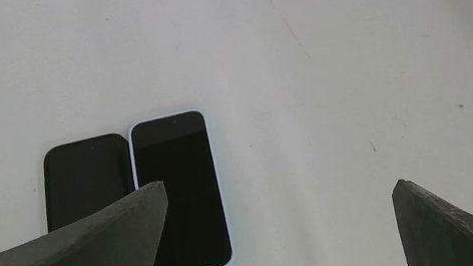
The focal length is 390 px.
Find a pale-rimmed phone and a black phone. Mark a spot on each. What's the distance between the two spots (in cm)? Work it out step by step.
Pale-rimmed phone: pixel (181, 195), depth ~ 34.8 cm
Black phone: pixel (86, 180), depth ~ 34.9 cm
Offset across the image ~ 8.7 cm
Depth offset = 34.9 - 34.8 = 0.1 cm
Distance = sqrt(offset across the image**2 + depth offset**2) = sqrt(8.7**2 + 0.1**2) = 8.7 cm
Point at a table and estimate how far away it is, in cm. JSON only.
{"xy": [382, 74], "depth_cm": 40.8}
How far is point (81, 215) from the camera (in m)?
0.339
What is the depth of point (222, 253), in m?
0.333
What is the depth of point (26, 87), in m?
0.388
